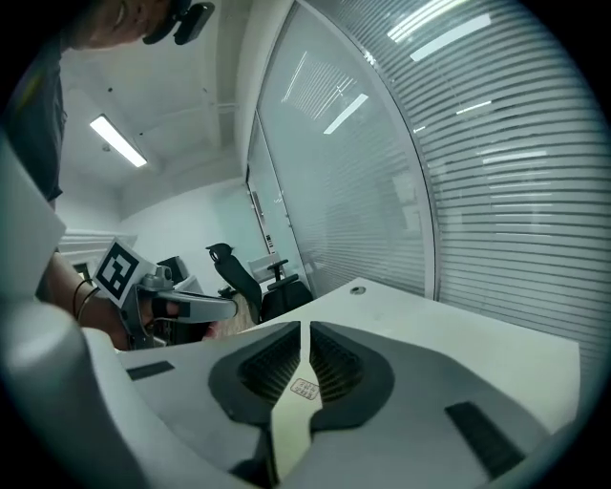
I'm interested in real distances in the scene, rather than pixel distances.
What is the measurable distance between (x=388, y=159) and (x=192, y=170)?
3.567 meters

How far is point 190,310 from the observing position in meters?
0.130

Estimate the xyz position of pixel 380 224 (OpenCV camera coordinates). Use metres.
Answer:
(0.270, -0.077, 0.482)

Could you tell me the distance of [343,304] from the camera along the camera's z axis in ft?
1.636

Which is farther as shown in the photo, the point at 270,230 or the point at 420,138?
the point at 270,230

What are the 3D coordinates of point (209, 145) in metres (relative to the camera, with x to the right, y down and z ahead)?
(-2.148, -2.262, 2.499)

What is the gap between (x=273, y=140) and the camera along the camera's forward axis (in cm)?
102.3

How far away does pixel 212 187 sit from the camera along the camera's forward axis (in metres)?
2.568

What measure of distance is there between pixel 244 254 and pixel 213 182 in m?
1.659

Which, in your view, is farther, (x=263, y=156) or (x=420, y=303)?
(x=263, y=156)

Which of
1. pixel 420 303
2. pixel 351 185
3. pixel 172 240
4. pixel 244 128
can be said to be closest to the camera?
pixel 420 303

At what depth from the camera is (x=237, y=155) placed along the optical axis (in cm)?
275.6

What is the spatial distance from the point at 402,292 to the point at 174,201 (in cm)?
362.7

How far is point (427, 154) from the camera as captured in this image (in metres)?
0.264

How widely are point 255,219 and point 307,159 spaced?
2.454 m

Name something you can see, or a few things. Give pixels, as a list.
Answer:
- folder (288, 429)

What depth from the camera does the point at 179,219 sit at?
2.296 m

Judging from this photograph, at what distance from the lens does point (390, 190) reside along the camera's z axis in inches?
15.76
